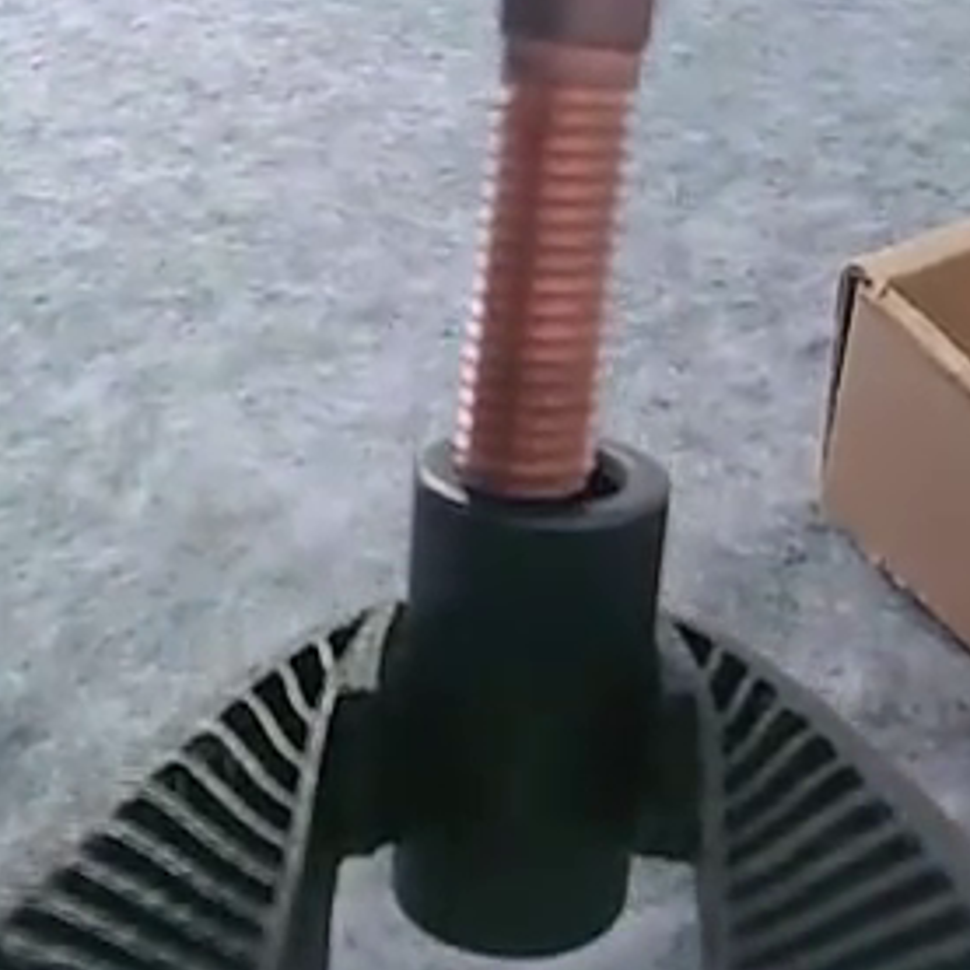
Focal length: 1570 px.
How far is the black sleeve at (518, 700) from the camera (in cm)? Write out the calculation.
Physical span ≈ 2.1 cm
Edge pixels: (380, 690), (656, 710)
Span in pixels = √((656 − 380)² + (710 − 690)²) = 277 px
Distance = focal length × physical span / span in pixels = 1570 × 2.1 / 277 = 11.9 cm
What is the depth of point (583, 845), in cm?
12.0
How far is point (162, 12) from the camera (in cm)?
44.9
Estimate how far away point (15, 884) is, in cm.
9.2
